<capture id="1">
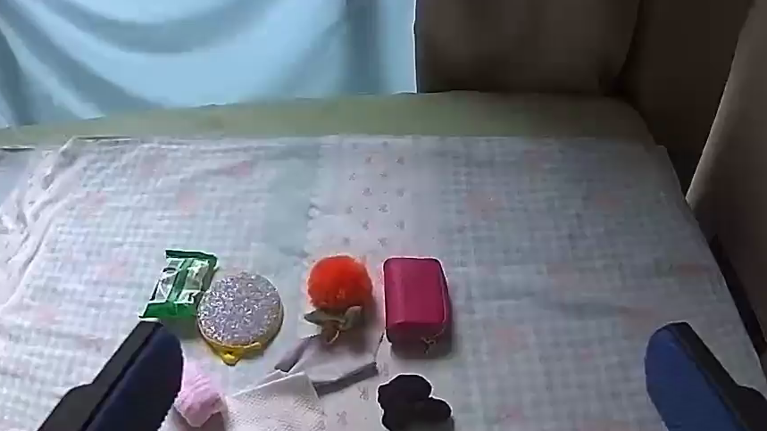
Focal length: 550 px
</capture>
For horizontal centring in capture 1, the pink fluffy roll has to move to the right.
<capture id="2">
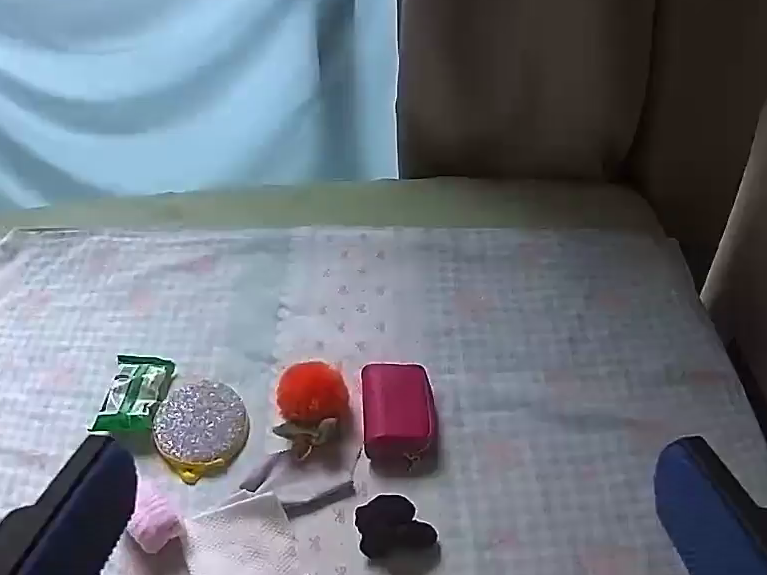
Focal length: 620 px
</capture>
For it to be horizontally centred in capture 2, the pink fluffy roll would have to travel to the right.
